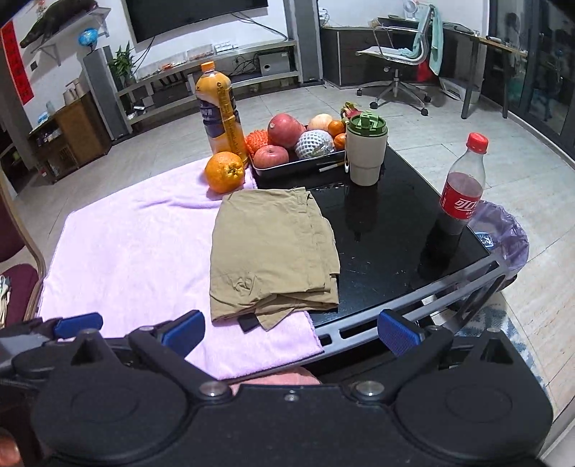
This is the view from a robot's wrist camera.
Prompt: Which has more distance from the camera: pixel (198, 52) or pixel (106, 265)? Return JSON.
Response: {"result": "pixel (198, 52)"}

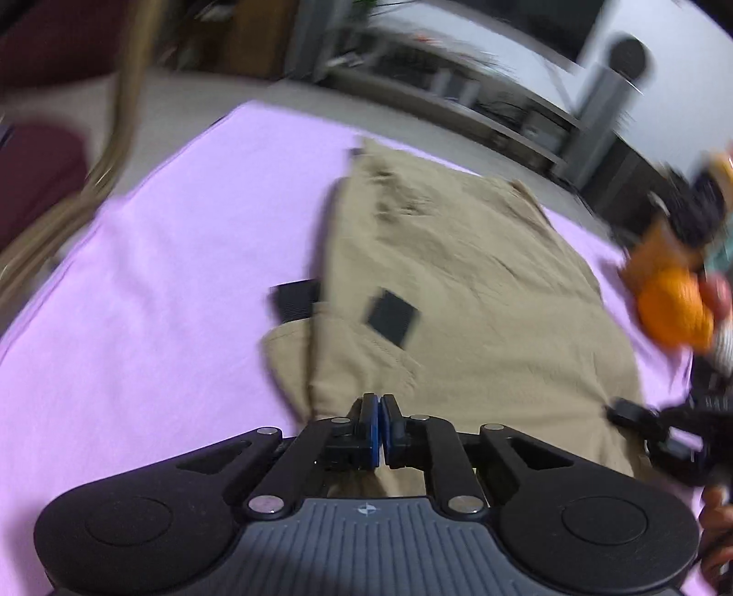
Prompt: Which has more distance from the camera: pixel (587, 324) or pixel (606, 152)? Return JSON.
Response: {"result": "pixel (606, 152)"}

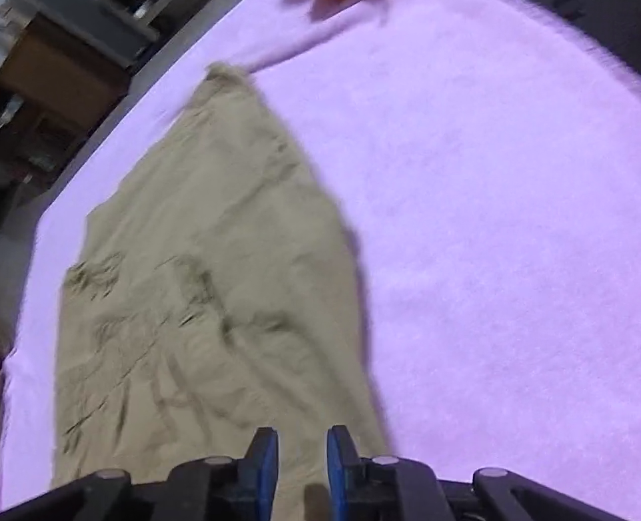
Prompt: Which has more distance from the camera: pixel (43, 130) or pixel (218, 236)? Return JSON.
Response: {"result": "pixel (43, 130)"}

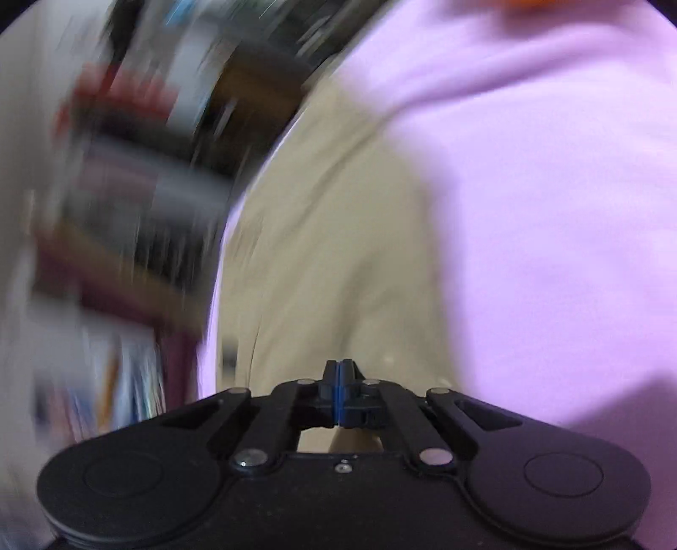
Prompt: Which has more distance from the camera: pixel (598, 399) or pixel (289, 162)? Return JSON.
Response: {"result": "pixel (289, 162)"}

